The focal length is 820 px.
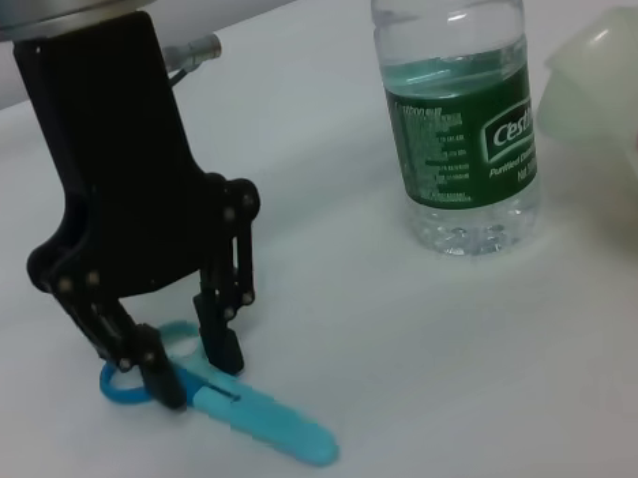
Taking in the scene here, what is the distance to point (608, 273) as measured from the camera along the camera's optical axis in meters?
0.348

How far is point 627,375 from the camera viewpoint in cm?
29.9

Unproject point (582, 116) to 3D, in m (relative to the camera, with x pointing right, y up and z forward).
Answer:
(0.119, 0.056, 0.384)

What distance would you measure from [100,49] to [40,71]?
20mm

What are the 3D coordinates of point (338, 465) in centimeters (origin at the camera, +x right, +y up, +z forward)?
(0.7, -8.1, 29.4)

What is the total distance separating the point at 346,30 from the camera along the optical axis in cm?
66.6

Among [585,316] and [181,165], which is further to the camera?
[585,316]

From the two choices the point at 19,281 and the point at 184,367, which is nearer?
the point at 184,367

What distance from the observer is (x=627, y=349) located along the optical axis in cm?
31.0

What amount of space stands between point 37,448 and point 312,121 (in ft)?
0.929

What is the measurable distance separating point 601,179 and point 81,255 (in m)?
0.254

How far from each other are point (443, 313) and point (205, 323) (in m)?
0.100

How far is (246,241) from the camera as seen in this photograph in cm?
32.1

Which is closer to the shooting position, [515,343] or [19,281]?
[515,343]

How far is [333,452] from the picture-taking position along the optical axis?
0.979 ft

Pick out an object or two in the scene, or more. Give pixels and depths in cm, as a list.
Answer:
- bottle (458, 98): 32.9 cm

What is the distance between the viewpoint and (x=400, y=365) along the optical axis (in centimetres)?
33.0

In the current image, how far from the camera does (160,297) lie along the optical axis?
1.349 ft
